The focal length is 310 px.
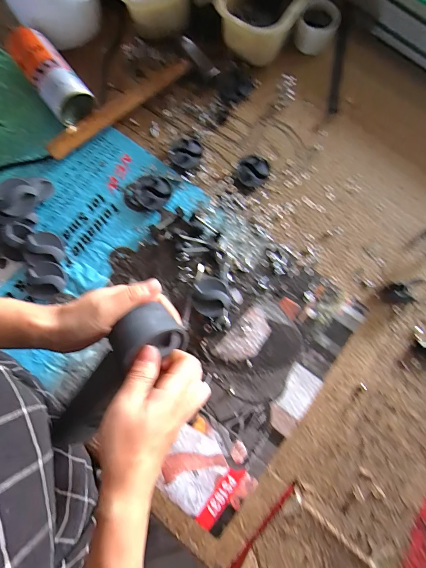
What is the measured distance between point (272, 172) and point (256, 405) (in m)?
0.374

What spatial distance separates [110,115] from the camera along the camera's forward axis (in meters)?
0.503

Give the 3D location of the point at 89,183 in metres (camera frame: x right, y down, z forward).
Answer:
(-0.206, -0.167, 0.511)

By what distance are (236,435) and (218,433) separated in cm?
2.6

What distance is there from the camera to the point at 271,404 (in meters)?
0.439

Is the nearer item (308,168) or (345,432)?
(345,432)

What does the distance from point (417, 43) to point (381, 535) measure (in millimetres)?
765

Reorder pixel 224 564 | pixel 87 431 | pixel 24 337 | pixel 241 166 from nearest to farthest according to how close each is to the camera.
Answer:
pixel 24 337
pixel 87 431
pixel 224 564
pixel 241 166

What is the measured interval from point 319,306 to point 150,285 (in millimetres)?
288

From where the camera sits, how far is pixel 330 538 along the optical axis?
0.410 m

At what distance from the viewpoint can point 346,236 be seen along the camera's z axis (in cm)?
49.6

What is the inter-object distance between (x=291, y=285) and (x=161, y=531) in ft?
2.148

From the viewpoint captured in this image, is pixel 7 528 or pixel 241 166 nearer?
pixel 7 528

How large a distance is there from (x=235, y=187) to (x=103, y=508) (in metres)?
0.451

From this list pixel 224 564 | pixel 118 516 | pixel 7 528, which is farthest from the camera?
pixel 224 564

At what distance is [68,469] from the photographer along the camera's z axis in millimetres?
333

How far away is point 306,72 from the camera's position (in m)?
0.551

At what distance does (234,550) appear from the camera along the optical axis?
15.83 inches

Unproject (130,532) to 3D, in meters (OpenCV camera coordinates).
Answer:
(-0.060, 0.181, 0.223)

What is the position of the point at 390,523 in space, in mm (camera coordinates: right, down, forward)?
(235, 316, 406)

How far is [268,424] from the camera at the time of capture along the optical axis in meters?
0.435

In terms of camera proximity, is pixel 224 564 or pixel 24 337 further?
pixel 224 564

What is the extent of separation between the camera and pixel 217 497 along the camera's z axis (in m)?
0.416
